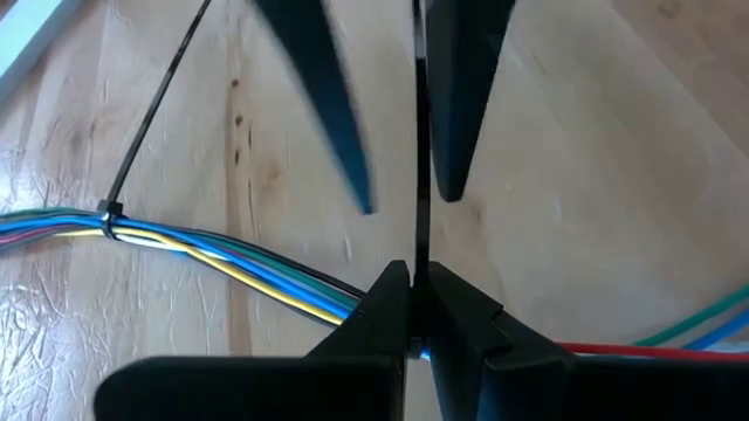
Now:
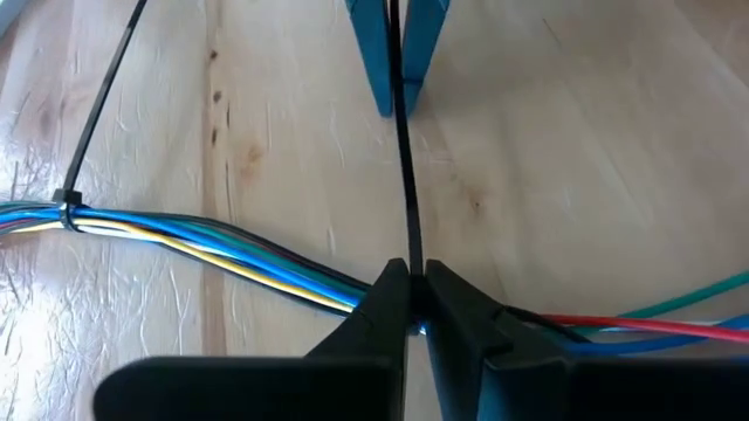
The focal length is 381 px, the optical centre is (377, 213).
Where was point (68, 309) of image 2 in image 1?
[100, 314]
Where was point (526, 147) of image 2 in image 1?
[521, 169]
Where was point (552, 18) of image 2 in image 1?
[544, 56]
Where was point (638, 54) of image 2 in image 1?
[619, 89]
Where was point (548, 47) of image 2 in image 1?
[540, 82]
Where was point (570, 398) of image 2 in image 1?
on the gripper
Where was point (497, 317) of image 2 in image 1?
on the gripper
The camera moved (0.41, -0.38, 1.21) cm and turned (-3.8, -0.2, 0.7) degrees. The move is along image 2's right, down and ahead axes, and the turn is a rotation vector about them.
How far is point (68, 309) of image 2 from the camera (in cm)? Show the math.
In image 1: (100, 314)
Lens distortion: small
Corrected for the turn = (100, 314) rotated by (3.8, 0.2, -0.7) degrees = (107, 290)
Disparity in x = 107 - 68 = 39 px
Pixels from centre = 107 - 377 = -270 px
Depth = (focal length × move right - pixels from centre × move ahead) / disparity = (381 × 0.41 - (-270) × 1.21) / 39 = (156.21 - (-326.7)) / 39 = 482.91 / 39 = 12.4 cm
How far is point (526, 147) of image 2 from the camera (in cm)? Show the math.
In image 1: (521, 169)
Lens distortion: small
Corrected for the turn = (521, 169) rotated by (3.8, 0.2, -0.7) degrees = (523, 141)
Disparity in y = 141 - 147 = -6 px, too small to triangulate
Estimated depth ≈ 10.9 cm
